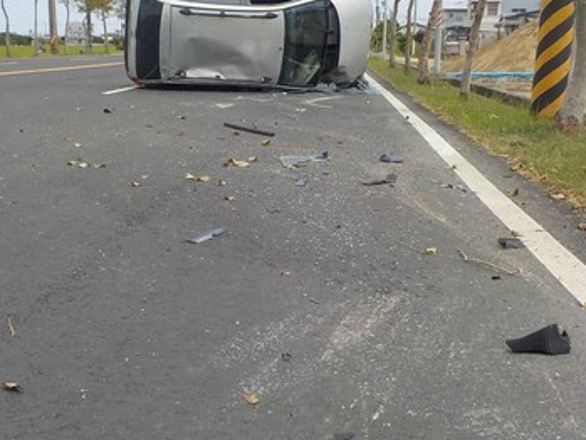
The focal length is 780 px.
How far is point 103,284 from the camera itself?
3405mm

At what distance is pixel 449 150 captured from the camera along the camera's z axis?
7840 millimetres

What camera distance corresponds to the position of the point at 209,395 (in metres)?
2.48

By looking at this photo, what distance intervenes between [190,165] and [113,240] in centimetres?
233

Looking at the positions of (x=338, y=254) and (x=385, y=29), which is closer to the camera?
(x=338, y=254)

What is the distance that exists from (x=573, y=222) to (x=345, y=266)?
183 centimetres

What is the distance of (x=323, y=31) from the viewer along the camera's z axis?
13.9 meters

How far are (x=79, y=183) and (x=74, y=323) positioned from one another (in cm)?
253

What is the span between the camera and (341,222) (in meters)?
4.67

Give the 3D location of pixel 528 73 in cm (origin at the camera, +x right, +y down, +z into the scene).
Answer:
(843, -529, 2849)

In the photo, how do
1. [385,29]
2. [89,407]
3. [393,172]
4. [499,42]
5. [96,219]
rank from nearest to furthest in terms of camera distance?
[89,407], [96,219], [393,172], [499,42], [385,29]

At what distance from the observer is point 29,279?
3.39 meters

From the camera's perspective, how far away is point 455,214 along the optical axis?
502cm

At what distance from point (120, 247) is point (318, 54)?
10775mm

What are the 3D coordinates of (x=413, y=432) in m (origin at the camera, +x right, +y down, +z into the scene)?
(0.35, 0.62, 2.31)

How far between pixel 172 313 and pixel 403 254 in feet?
4.74

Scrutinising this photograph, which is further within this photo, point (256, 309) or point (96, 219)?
point (96, 219)

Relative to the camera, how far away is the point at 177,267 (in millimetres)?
3692

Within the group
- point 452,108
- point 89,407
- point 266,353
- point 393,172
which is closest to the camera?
point 89,407

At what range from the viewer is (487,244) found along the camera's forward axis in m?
4.35

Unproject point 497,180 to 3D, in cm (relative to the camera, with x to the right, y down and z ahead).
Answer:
(163, -32, 631)

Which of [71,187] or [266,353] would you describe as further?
[71,187]

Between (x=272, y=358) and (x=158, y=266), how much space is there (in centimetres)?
113
